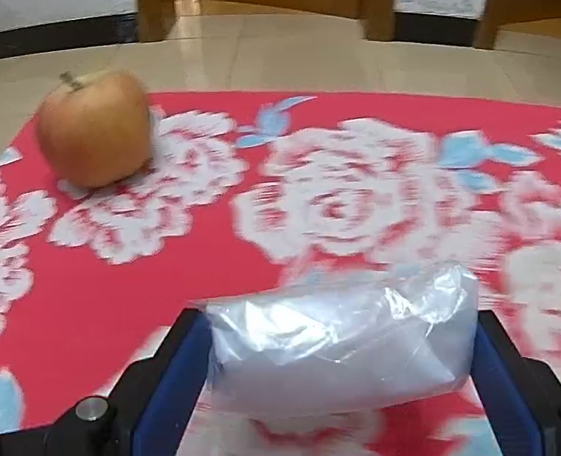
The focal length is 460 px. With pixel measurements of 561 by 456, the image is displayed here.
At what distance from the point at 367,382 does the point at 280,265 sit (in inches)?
4.52

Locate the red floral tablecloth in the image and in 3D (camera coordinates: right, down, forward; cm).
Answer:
[320,123], at (2.6, -6.9, 29.5)

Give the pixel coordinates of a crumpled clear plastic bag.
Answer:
(349, 346)

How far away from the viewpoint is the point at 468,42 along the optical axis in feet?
5.250

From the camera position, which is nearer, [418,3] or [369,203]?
[369,203]

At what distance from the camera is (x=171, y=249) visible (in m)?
0.224

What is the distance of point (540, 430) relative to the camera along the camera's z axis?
0.066 meters

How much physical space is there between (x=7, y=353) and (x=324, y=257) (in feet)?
0.528

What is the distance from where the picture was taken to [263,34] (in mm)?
1655

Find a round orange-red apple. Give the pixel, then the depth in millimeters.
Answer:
(95, 138), 222 millimeters

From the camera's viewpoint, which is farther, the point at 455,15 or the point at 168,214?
the point at 455,15

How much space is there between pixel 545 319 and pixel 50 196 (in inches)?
10.99

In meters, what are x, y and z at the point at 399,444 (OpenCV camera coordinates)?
(0.042, 0.082, 0.154)

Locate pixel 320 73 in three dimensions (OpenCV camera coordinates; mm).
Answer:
(127, -510, 1443)

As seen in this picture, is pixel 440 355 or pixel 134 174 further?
pixel 134 174

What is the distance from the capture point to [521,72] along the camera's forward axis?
1498mm

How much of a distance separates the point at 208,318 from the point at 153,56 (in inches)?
64.90

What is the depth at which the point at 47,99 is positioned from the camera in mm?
224

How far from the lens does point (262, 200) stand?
246 mm

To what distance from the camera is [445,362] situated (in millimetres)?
103
